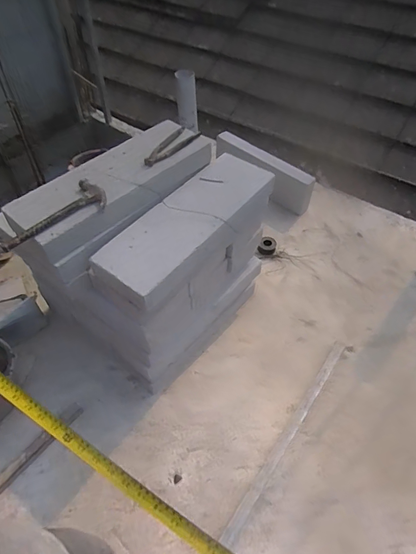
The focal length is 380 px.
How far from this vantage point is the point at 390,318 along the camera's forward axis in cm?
153.6

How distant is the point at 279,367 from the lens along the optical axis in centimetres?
142.2

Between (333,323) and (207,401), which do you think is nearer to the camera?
(207,401)

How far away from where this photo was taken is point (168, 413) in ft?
4.313

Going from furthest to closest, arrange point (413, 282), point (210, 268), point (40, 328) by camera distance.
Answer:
point (413, 282)
point (40, 328)
point (210, 268)

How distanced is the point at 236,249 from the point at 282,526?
2.754ft

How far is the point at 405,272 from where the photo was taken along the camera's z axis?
5.640 feet

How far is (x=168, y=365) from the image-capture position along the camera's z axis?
53.18 inches

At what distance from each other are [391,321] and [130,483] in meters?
1.333

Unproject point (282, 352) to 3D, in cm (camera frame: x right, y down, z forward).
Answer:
(28.5, 28.6, 146.2)

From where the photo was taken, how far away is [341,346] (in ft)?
4.809

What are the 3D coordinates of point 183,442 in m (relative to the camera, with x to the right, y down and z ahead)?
(-0.080, 0.543, 1.264)

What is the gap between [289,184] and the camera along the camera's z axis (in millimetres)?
1858

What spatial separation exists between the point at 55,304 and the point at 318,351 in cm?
103.5

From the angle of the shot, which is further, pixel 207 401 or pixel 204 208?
pixel 207 401

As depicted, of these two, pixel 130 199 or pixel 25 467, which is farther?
pixel 25 467

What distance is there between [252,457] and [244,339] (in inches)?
16.74

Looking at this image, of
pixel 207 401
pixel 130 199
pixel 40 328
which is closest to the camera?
pixel 130 199

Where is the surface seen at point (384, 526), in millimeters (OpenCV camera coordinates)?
(513, 726, 1136)

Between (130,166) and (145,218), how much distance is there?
0.516ft

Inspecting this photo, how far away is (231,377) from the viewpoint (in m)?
1.412

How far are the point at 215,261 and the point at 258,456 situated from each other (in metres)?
0.646

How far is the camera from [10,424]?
50.61 inches
